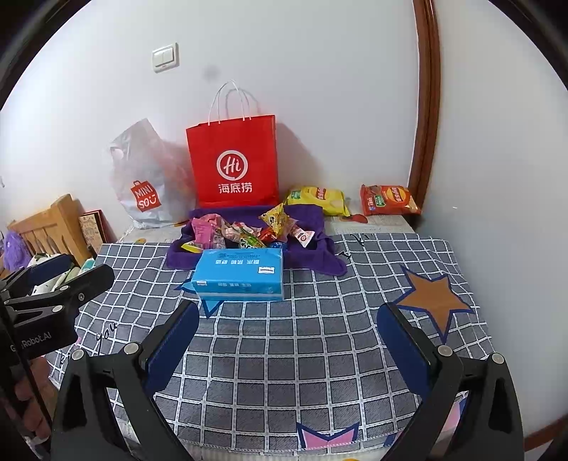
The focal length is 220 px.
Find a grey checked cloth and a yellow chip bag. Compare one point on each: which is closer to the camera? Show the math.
Grey checked cloth: at (261, 368), depth ~ 26.6 cm
Yellow chip bag: at (330, 199), depth ~ 61.8 cm
Depths: 26.6 < 61.8
Closer: grey checked cloth
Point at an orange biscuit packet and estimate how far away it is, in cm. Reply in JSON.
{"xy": [377, 199], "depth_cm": 61.9}
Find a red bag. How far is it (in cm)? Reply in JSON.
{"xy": [233, 153], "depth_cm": 51.2}
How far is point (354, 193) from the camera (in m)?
0.705
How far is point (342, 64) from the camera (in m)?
0.457
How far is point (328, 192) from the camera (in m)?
0.637
